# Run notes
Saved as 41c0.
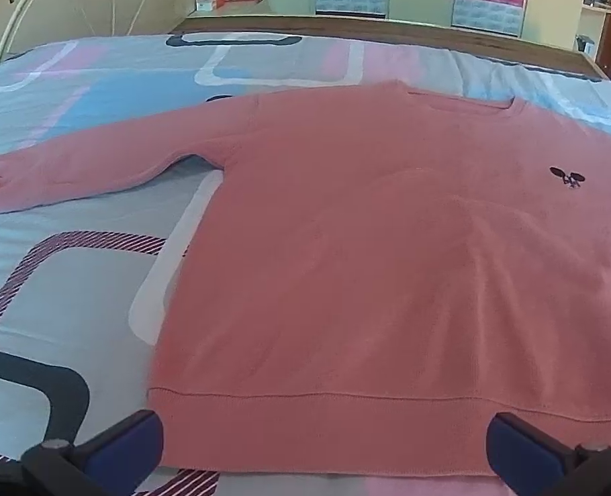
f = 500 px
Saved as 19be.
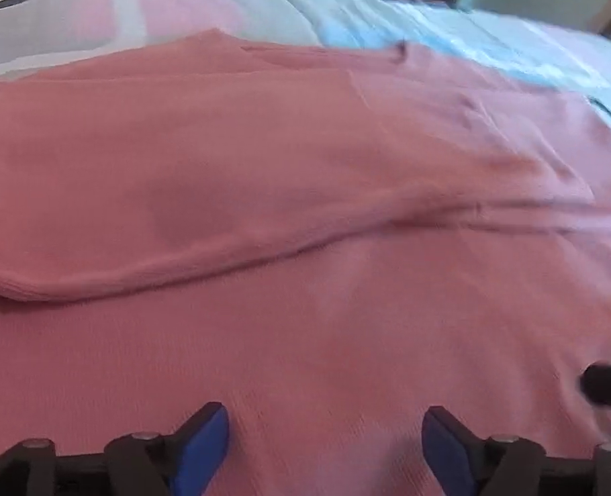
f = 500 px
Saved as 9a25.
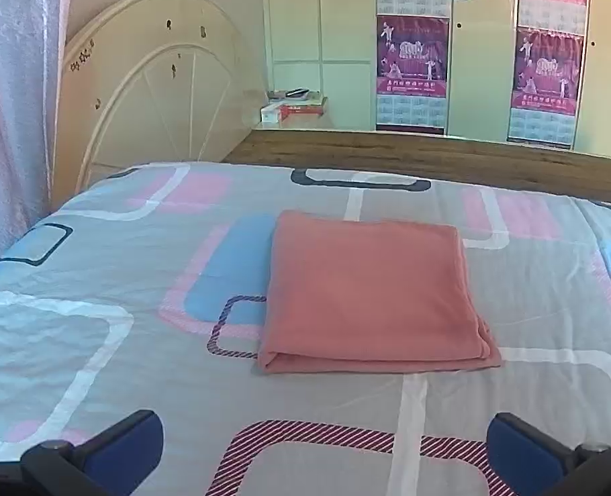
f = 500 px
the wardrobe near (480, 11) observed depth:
236.4 cm
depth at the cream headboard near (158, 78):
150.2 cm
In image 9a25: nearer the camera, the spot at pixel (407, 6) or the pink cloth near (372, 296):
the pink cloth near (372, 296)
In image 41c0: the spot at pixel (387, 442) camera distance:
28.8 cm
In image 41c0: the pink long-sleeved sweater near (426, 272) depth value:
39.7 cm
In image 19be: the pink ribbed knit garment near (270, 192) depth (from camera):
23.5 cm
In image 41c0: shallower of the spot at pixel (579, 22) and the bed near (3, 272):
the bed near (3, 272)
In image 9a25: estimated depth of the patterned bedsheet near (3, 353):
51.2 cm
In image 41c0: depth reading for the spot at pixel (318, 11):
261.7 cm
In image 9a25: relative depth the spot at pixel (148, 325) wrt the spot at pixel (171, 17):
-97.3 cm
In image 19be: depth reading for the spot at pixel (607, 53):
66.3 cm
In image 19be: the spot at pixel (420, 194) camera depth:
24.0 cm
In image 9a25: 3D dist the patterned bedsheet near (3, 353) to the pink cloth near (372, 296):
44.8 cm
